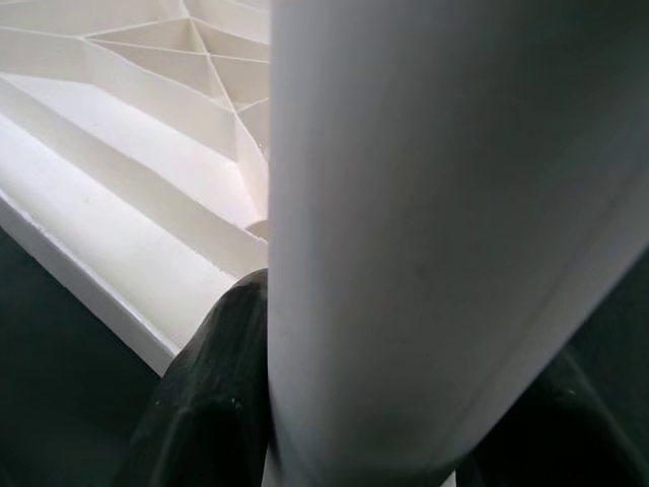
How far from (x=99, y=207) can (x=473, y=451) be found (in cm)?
15.7

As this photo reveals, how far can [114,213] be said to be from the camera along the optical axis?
162mm

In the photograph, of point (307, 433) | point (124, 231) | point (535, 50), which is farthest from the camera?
point (124, 231)

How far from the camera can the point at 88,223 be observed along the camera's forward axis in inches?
6.13

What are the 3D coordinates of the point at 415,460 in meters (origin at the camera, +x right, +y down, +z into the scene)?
(0.013, 0.031, 0.058)

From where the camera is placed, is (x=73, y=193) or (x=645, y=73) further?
(x=73, y=193)

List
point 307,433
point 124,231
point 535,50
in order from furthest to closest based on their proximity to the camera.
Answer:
point 124,231 → point 307,433 → point 535,50

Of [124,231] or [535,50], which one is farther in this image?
[124,231]

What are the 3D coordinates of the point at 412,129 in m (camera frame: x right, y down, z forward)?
(0.010, -0.012, 0.045)

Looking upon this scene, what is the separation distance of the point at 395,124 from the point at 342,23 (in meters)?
0.01

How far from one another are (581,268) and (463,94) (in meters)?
0.03

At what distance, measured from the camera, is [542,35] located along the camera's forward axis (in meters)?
0.04

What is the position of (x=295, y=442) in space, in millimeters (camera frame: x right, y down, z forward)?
(-4, 31, 62)

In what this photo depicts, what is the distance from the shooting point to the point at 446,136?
0.145 feet

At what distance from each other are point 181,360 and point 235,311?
11 mm

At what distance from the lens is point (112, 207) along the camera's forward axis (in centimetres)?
16.5

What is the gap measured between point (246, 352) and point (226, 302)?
0.01m

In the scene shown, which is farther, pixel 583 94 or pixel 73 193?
pixel 73 193

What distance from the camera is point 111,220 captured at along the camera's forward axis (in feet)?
0.52

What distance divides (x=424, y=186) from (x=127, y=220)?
5.68 inches

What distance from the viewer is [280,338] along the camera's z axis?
0.06 m

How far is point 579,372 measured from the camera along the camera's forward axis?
0.205ft

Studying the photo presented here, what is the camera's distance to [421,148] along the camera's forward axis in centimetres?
4.6
